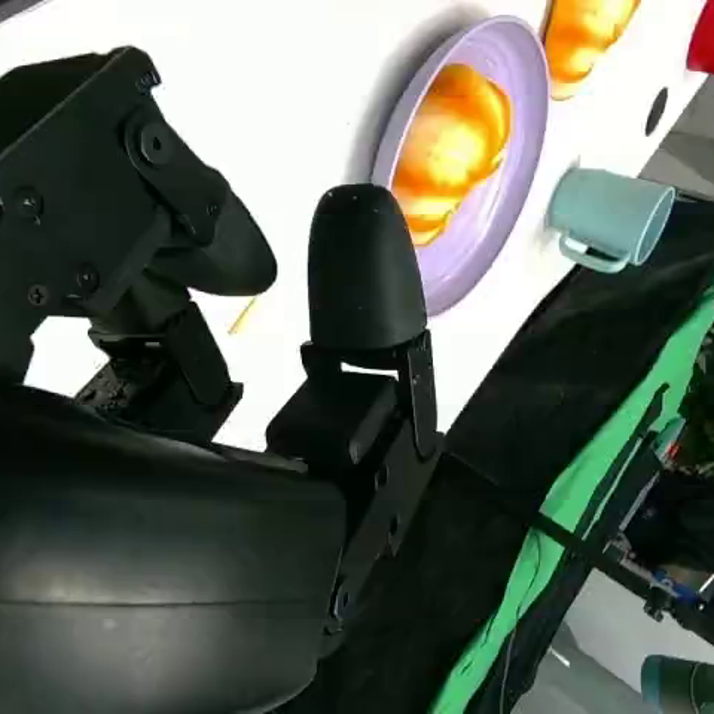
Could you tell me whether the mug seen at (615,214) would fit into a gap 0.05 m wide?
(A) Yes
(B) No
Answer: (B) No
